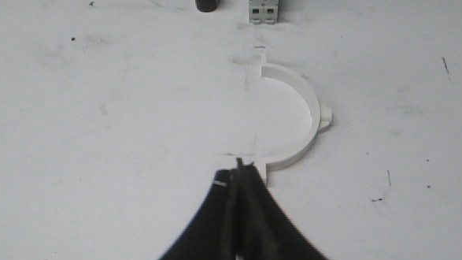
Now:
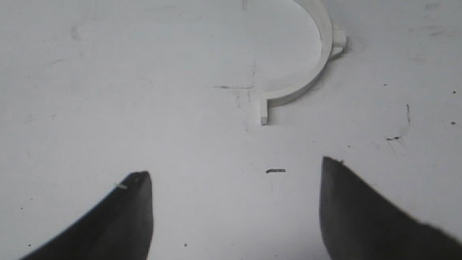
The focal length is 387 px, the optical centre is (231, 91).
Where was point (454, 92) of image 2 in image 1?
[428, 160]
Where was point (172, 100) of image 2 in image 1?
[184, 165]
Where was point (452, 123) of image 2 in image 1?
[428, 186]
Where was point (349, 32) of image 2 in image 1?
[334, 110]
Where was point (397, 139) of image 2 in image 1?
[380, 200]
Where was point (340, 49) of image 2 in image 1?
[327, 123]
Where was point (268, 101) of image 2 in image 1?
[267, 165]
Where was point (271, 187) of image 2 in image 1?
hidden
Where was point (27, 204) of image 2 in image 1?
[51, 257]
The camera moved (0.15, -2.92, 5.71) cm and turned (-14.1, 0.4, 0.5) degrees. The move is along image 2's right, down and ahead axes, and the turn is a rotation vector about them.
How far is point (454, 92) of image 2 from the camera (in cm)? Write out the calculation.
Match in image 1: (428, 160)
Lens distortion: small
Corrected for the turn = (428, 160) rotated by (14.1, -0.4, -0.5) degrees = (422, 62)
Disparity in x = 422 - 454 = -32 px
Pixels from centre = 422 - 231 = 191 px
Depth = (focal length * move right - pixels from centre * move ahead) / disparity = (387 * 0.15 - 191 * 5.71) / (-32) = (58.05 - 1090.61) / (-32) = -1032.56 / (-32) = 32.3 cm
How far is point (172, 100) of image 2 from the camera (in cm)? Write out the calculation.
Match in image 1: (184, 165)
Lens distortion: small
Corrected for the turn = (184, 165) rotated by (14.1, -0.4, -0.5) degrees = (182, 69)
Disparity in y = 69 - 100 = -31 px
Pixels from centre = 69 - 91 = -22 px
Depth = (focal length * move down - pixels from centre * move ahead) / disparity = (387 * (-2.92) - (-22) * 5.71) / (-31) = (-1130.04 - (-125.62)) / (-31) = -1004.42 / (-31) = 32.4 cm
